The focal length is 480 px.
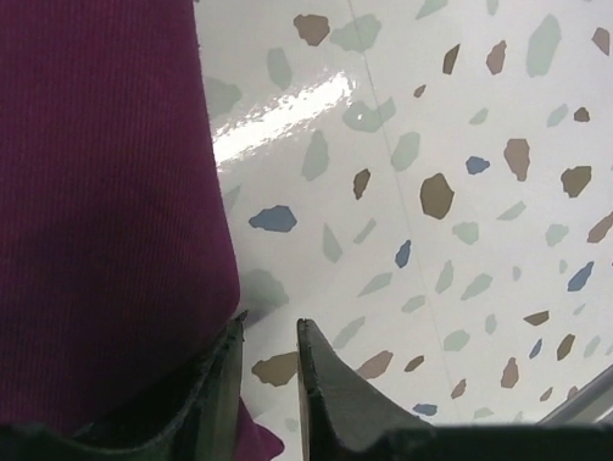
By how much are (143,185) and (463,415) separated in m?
0.198

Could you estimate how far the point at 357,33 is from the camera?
5.63 inches

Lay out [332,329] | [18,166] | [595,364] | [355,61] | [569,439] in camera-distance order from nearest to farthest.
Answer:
1. [569,439]
2. [18,166]
3. [355,61]
4. [332,329]
5. [595,364]

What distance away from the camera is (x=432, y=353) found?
0.208m

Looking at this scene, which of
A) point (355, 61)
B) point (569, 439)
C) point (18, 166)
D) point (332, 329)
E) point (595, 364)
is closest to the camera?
point (569, 439)

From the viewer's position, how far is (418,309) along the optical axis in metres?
0.195

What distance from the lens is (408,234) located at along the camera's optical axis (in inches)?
7.04

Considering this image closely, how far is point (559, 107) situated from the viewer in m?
0.191

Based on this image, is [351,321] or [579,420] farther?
[579,420]

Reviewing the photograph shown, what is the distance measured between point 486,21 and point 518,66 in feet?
0.076

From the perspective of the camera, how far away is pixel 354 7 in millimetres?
140

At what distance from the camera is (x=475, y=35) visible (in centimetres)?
16.2

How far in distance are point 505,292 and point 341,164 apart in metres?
0.111

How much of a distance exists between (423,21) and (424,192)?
0.188 feet

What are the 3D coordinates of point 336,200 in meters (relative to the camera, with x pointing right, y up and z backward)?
(0.010, 0.010, -0.160)

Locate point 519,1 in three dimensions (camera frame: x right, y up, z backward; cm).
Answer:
(7.3, 7.8, -16.5)

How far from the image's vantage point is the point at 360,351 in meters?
0.189

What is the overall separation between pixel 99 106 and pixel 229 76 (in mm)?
37

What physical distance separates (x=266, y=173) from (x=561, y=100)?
126mm

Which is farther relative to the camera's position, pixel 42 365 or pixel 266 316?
pixel 266 316

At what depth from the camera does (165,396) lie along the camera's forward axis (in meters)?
0.086

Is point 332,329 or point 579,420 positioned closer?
point 332,329

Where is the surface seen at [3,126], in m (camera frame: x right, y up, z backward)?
(-0.067, 0.023, -0.104)
